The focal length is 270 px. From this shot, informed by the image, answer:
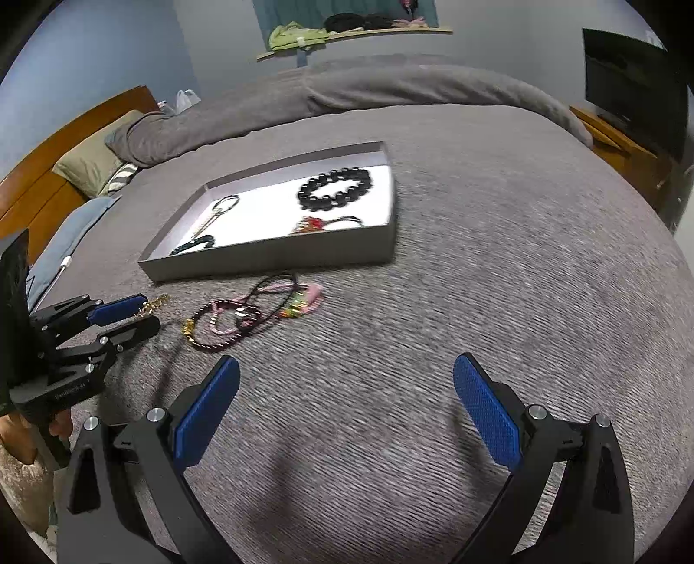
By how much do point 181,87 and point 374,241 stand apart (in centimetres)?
256.6

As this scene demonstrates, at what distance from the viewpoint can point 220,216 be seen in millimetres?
345

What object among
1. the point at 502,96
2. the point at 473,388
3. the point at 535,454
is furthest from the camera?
the point at 502,96

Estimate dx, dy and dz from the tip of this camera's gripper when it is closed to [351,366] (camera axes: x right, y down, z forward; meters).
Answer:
(0.004, 0.014, 0.031)

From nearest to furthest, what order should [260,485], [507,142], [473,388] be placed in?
[473,388] < [260,485] < [507,142]

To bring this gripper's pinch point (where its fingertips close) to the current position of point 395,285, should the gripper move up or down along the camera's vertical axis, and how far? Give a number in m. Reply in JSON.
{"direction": "up", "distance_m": 0.036}

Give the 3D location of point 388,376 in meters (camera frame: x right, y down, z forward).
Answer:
(0.027, 0.055, 0.151)

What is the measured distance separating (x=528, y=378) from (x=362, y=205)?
22.0cm

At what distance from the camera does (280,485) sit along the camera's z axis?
0.406ft

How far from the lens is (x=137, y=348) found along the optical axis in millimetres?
201

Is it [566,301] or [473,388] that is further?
[566,301]

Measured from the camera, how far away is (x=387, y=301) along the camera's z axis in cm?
18.1

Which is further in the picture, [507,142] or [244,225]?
[507,142]

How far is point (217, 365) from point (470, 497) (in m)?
0.147

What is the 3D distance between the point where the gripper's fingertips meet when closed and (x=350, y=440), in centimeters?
5.3

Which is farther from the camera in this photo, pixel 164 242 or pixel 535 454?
pixel 164 242

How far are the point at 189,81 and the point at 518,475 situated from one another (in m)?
2.829

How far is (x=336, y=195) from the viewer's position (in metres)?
0.274

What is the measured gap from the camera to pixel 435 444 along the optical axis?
4.85 inches

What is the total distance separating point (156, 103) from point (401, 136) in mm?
2048

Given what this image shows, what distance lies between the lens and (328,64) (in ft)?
3.124

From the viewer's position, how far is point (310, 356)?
0.170 meters

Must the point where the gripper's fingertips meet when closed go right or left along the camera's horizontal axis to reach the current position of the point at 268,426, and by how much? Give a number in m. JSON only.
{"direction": "left", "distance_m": 0.049}

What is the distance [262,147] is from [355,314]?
0.533 m

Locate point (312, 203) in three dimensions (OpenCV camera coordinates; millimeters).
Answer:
(-34, -88, 280)

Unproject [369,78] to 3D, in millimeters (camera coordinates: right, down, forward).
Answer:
(71, -568, 572)

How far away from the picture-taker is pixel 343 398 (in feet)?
0.491
